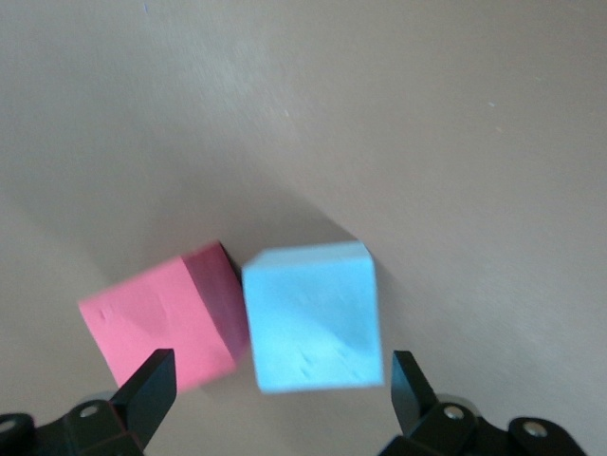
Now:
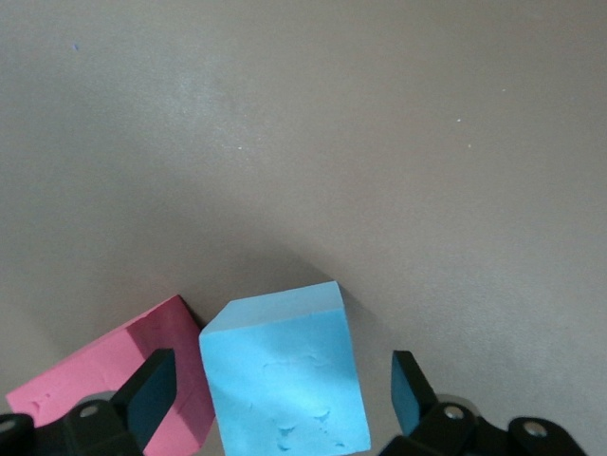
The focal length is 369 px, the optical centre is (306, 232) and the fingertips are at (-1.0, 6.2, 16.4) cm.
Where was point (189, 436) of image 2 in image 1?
[227, 356]
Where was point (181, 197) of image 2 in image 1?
[229, 153]
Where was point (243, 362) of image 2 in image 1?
[278, 297]
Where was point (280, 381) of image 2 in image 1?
[309, 317]
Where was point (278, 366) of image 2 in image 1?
[309, 304]
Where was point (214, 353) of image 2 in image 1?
[255, 287]
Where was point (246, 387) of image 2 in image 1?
[279, 319]
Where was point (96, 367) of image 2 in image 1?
[155, 290]
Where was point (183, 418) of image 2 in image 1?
[224, 342]
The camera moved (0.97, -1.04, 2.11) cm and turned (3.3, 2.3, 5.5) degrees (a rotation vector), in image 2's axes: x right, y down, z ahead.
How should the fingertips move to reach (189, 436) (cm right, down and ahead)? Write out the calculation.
Same point in image 1: (227, 356)
Lens distortion: small
Corrected for the turn = (227, 356) rotated by (-3.3, -2.3, -5.5) degrees = (223, 389)
Shift in y = 389 - 436 = -47 px
Pixels from centre = 389 - 232 = 157 px
Depth = (focal length · move down - pixels from centre · move ahead) / shift = (369 · (-1.04) - 157 · 2.11) / (-47) = (-383.76 - 331.27) / (-47) = -715.03 / (-47) = 15.2 cm
Right of the camera = (x - centre x) · depth / focal length = (189 - 306) · 15.2 / 369 = -4.8 cm
Down from the camera = (y - centre y) · depth / focal length = (436 - 232) · 15.2 / 369 = 8.4 cm
From the fingertips = (right, down, depth) - fingertips = (-4.8, 8.4, 15.2) - (-1.0, 6.2, 16.4) = (-3.8, 2.2, -1.2) cm
Between the fingers? no
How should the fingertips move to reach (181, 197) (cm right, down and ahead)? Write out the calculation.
Same point in image 1: (229, 153)
Lens distortion: small
Corrected for the turn = (229, 153) rotated by (-3.3, -2.3, -5.5) degrees = (208, 183)
Shift in x = 208 - 181 = 27 px
Pixels from centre = 208 - 306 = -98 px
Depth = (focal length · move right - pixels from centre · move ahead) / shift = (369 · 0.97 - (-98) · 2.11) / 27 = (357.93 - (-206.78)) / 27 = 564.71 / 27 = 20.9 cm
Right of the camera = (x - centre x) · depth / focal length = (181 - 306) · 20.9 / 369 = -7.1 cm
Down from the camera = (y - centre y) · depth / focal length = (197 - 232) · 20.9 / 369 = -2.0 cm
From the fingertips = (right, down, depth) - fingertips = (-7.1, -2.0, 20.9) - (-1.0, 6.2, 16.4) = (-6.1, -8.2, 4.5) cm
Between the fingers? no
